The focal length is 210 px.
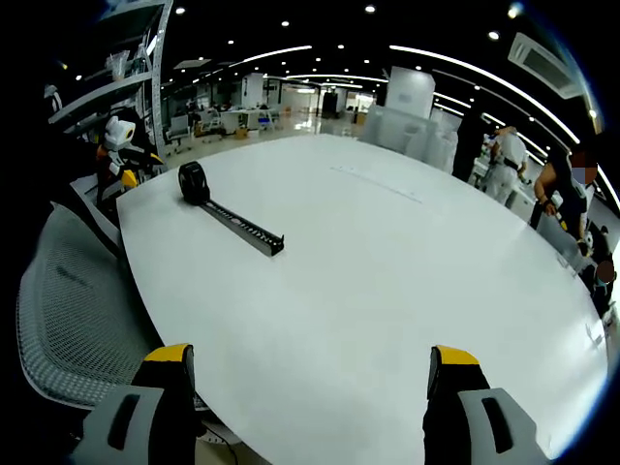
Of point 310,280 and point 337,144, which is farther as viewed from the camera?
point 337,144

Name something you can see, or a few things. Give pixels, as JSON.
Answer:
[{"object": "mesh chair", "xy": [69, 320]}]

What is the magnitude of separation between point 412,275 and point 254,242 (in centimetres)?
23.8

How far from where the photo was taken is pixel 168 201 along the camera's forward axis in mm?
377

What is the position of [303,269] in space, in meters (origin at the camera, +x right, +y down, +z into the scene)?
(-0.013, 0.030, 0.265)

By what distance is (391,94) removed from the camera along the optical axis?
3.77 m

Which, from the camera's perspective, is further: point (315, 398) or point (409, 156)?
point (409, 156)

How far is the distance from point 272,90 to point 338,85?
6.184 feet

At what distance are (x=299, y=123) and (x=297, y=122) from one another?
0.11 m

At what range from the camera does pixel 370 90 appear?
4.37 m

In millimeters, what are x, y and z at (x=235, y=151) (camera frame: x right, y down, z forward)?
(-277, -341, 640)

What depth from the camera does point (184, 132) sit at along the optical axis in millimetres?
3264

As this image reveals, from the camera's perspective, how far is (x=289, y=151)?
0.65m

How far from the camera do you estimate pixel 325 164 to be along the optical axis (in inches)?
22.71

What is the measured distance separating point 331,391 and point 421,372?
0.331 feet

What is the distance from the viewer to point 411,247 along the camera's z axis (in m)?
0.32

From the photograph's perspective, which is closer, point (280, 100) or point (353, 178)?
point (353, 178)

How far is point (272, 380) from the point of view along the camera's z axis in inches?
6.22
